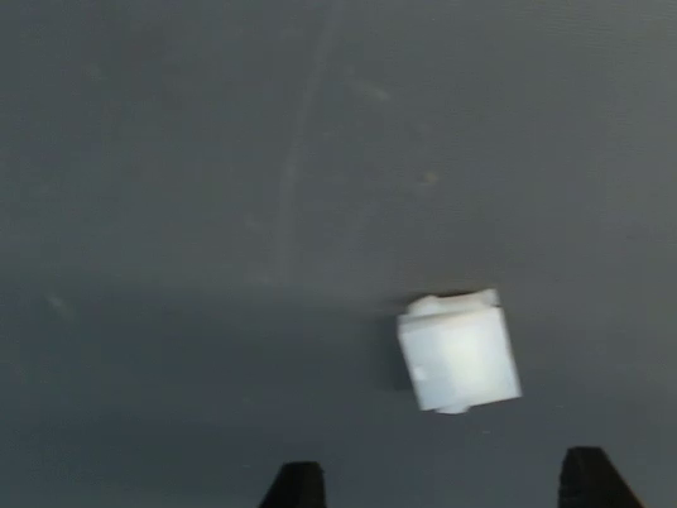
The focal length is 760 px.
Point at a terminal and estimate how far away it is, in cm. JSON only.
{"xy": [459, 351], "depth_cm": 17.7}
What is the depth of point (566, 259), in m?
0.180
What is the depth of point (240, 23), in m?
0.153
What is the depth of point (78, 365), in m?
0.187
